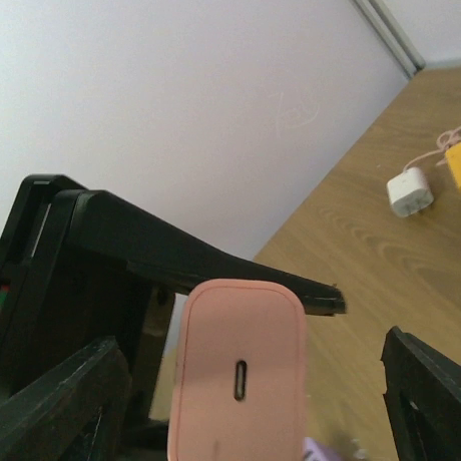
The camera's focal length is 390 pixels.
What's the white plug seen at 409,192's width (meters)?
0.042

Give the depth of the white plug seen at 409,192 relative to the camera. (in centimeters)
42.9

